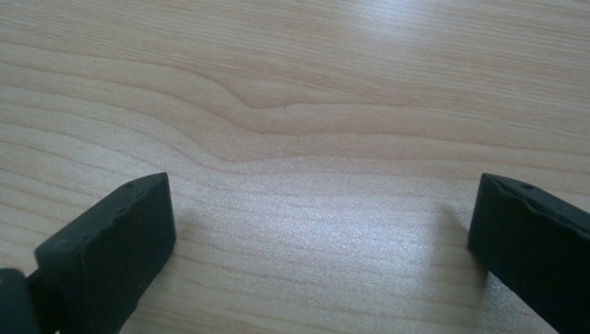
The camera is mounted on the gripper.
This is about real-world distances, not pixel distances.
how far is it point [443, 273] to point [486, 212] ~2.5 centimeters
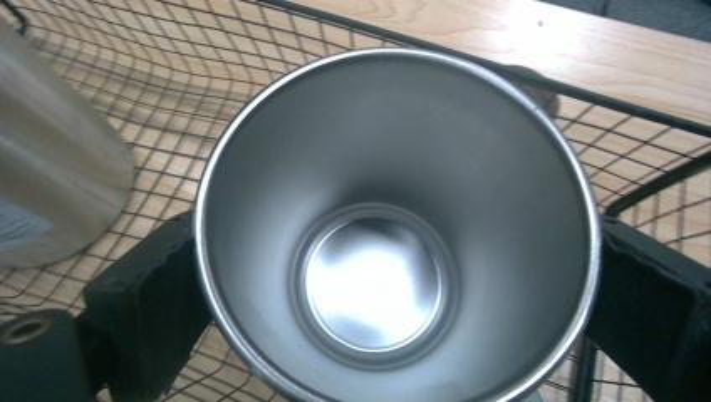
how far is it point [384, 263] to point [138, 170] ~15.5 centimeters
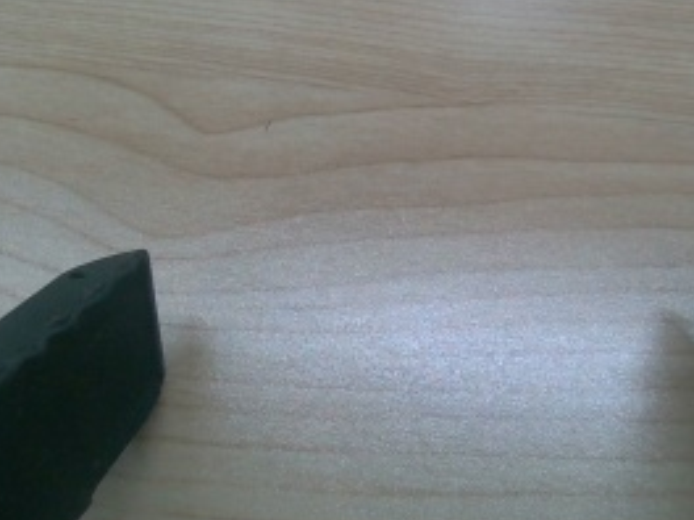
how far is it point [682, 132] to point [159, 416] ~11.5 centimeters
